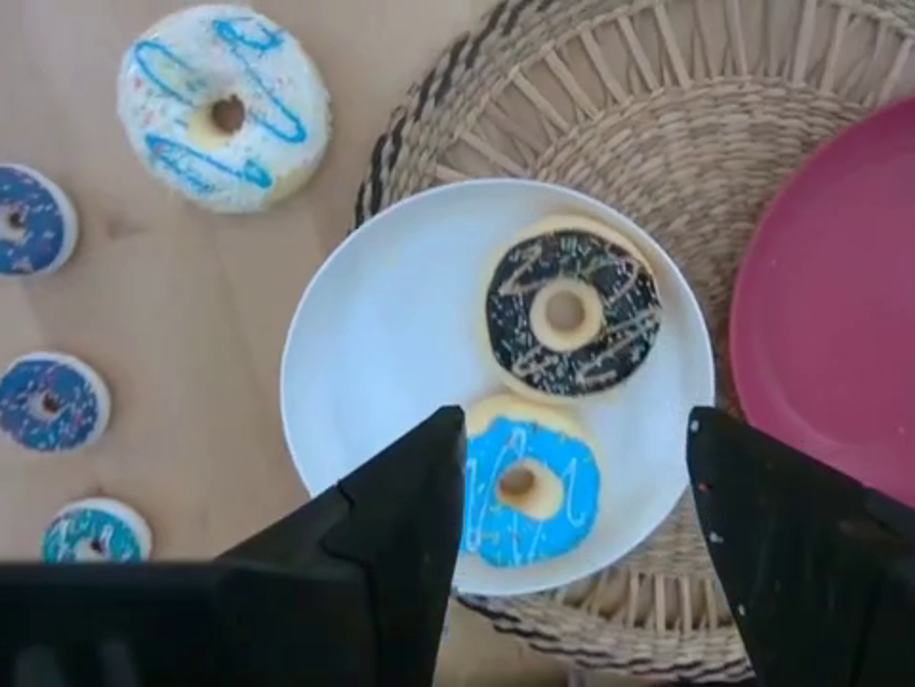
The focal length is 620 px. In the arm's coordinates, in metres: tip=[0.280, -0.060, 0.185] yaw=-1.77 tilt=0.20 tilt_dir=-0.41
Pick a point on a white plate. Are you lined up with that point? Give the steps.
White plate: pixel (386, 361)
Spot straight below the gripper: (521, 326)
Gap right in the image ≈ -0.062 m
Gap up in the image ≈ -0.019 m
Image right, in the arm's axes = (cos(yaw), sin(yaw)) = (cos(-1.77), sin(-1.77)) = (-0.198, -0.980)
Image up, in the arm's axes = (-sin(yaw), cos(yaw)) = (0.980, -0.198)
Move = gap right * image right + gap up * image up = -0.062 * (-0.198, -0.980) + (-0.019) * (0.980, -0.198) = (-0.006, 0.065) m
New position = tip + move = (0.280, -0.060) + (-0.006, 0.065) = (0.274, 0.005) m
Length of the move = sqrt((-0.006)^2 + 0.065^2) = 0.065 m
Lined up (within 0.02 m)? 0.065 >= 0.02, so no
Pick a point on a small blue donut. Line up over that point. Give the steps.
Small blue donut: pixel (98, 533)
Spot straight below the gripper: (521, 326)
Gap right in the image ≈ -0.204 m
Gap up in the image ≈ -0.103 m
Image right, in the arm's axes = (cos(yaw), sin(yaw)) = (cos(-1.77), sin(-1.77)) = (-0.198, -0.980)
Image up, in the arm's axes = (-sin(yaw), cos(yaw)) = (0.980, -0.198)
Move = gap right * image right + gap up * image up = -0.204 * (-0.198, -0.980) + (-0.103) * (0.980, -0.198) = (-0.061, 0.220) m
New position = tip + move = (0.280, -0.060) + (-0.061, 0.220) = (0.219, 0.160) m
Length of the move = sqrt((-0.061)^2 + 0.220^2) = 0.228 m
Lined up before moving (within 0.02 m)? 0.228 >= 0.02, so no
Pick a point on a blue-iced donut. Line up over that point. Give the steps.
Blue-iced donut: pixel (50, 392)
Spot straight below the gripper: (521, 326)
Gap right in the image ≈ -0.215 m
Gap up in the image ≈ -0.032 m
Image right, in the arm's axes = (cos(yaw), sin(yaw)) = (cos(-1.77), sin(-1.77)) = (-0.198, -0.980)
Image up, in the arm's axes = (-sin(yaw), cos(yaw)) = (0.980, -0.198)
Move = gap right * image right + gap up * image up = -0.215 * (-0.198, -0.980) + (-0.032) * (0.980, -0.198) = (0.011, 0.217) m
New position = tip + move = (0.280, -0.060) + (0.011, 0.217) = (0.291, 0.157) m
Length of the move = sqrt(0.011^2 + 0.217^2) = 0.217 m
Lined up before moving (within 0.02 m)? 0.217 >= 0.02, so no
